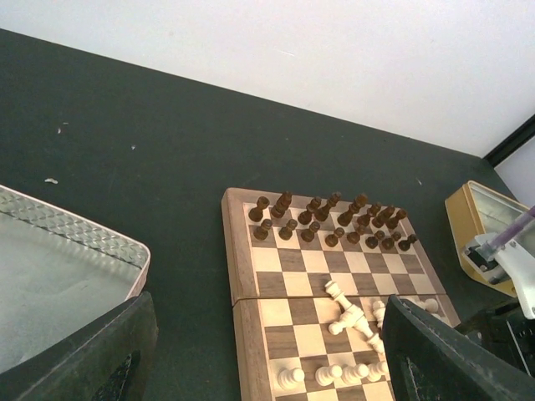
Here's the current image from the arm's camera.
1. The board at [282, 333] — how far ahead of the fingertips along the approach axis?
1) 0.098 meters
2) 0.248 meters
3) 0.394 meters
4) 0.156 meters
4)
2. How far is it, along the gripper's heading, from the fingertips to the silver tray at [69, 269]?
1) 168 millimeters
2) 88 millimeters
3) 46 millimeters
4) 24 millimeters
1)
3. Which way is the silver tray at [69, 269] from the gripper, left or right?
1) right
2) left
2)
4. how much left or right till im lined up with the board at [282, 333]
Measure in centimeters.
right 1.0 centimeters
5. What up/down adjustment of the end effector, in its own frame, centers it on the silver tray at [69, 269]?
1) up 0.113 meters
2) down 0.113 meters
2)
